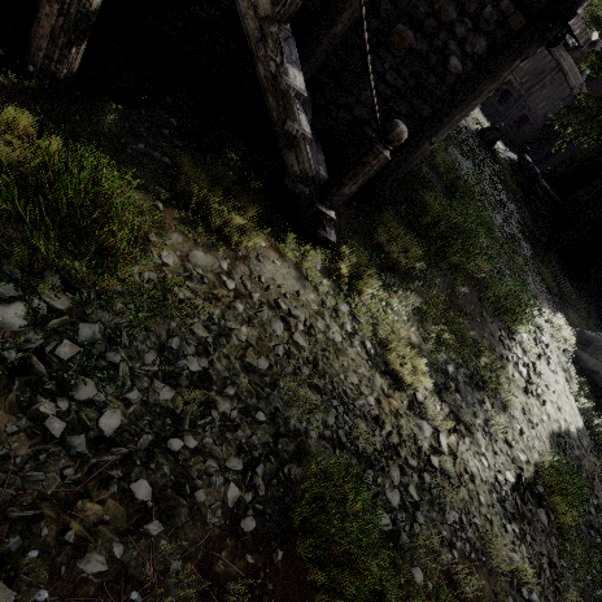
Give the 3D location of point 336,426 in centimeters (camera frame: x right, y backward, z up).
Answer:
(38, -443, -137)

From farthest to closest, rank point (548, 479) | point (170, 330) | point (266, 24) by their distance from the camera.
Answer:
point (548, 479) > point (266, 24) > point (170, 330)

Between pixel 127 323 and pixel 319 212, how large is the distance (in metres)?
3.19

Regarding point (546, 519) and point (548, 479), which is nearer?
point (546, 519)

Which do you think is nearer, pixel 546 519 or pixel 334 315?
pixel 334 315

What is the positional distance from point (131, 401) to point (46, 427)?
24.5 inches

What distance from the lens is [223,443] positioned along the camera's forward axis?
337 cm

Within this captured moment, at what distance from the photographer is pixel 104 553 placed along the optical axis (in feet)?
7.77

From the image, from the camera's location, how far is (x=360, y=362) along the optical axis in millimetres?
5403

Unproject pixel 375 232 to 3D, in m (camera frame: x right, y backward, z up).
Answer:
(1.36, -7.92, 1.22)

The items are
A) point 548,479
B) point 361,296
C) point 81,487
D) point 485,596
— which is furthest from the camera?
point 548,479

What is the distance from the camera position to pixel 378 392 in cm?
531

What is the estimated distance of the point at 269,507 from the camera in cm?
332

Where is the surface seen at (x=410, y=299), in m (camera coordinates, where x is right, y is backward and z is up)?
(1.90, -7.44, 0.00)

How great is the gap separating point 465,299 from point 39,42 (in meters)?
7.56

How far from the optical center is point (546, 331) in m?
11.3

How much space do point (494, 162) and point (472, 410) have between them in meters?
15.9

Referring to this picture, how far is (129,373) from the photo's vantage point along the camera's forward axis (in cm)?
315

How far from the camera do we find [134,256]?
12.4ft

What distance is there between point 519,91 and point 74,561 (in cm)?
3928

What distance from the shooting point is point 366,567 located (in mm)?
3551

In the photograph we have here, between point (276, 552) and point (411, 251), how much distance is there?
5913 mm

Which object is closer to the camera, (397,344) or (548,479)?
(397,344)
